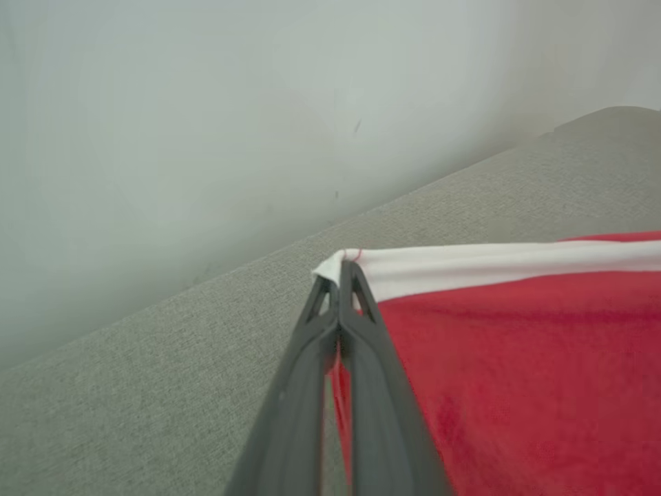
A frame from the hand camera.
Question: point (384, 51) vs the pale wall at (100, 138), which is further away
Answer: Point (384, 51)

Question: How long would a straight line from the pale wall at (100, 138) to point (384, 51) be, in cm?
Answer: 26.6cm

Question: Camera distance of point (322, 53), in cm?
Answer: 29.0cm

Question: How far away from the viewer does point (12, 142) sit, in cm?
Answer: 20.6cm

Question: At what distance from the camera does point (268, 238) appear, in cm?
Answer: 39.5cm

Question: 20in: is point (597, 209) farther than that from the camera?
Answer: No

